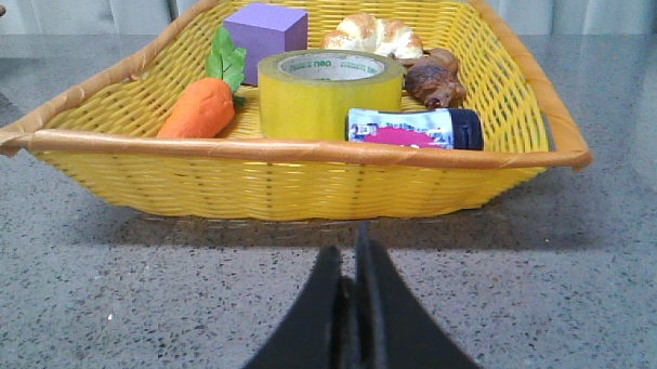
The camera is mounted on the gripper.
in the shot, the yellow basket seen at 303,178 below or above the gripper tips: above
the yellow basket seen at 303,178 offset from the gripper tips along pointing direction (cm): 14.3
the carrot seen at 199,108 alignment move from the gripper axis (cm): left by 10.7, down by 4.2
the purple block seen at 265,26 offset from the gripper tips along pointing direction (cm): 37.6
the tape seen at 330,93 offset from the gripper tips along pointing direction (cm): 24.6
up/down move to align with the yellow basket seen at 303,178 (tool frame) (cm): down by 4.0
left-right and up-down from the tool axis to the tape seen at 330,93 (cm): left by 1.3, down by 2.6
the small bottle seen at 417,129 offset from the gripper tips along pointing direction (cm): 19.0
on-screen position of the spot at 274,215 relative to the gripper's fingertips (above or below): above
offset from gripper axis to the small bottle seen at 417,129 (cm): right by 3.8, down by 3.1
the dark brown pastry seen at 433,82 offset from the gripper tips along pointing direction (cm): 33.3
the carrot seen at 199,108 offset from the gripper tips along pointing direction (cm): 26.4
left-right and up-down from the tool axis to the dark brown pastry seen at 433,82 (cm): right by 7.0, down by 4.0
